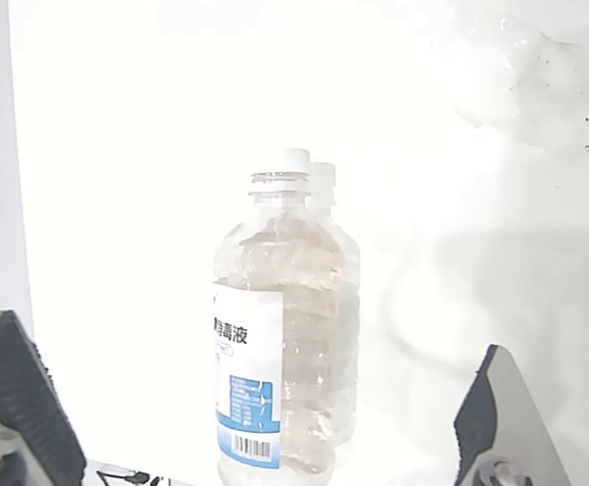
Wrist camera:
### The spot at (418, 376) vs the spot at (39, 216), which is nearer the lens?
The spot at (418, 376), I think.

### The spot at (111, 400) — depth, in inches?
The depth is 12.1 inches.

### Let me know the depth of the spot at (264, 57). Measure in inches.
That's 10.4 inches.

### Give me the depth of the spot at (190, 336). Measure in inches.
Close to 11.3 inches.

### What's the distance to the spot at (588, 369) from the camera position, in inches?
About 9.0 inches from the camera.

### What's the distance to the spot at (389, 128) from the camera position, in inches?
About 9.8 inches from the camera.

